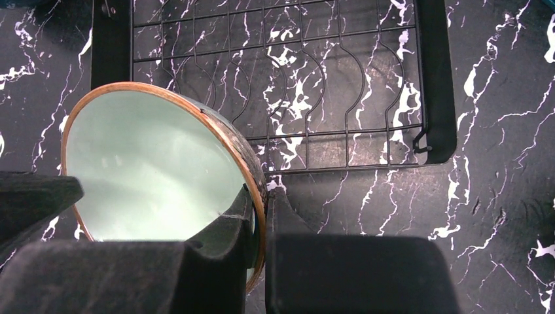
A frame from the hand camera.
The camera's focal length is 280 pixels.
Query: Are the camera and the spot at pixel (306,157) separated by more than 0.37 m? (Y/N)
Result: N
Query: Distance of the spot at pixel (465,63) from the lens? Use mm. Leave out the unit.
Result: 264
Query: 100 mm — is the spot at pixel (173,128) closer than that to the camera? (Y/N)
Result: N
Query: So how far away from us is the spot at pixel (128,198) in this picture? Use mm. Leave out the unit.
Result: 173
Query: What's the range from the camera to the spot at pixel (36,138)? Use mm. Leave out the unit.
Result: 325
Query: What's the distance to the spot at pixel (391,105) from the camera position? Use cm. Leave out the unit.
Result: 27.0
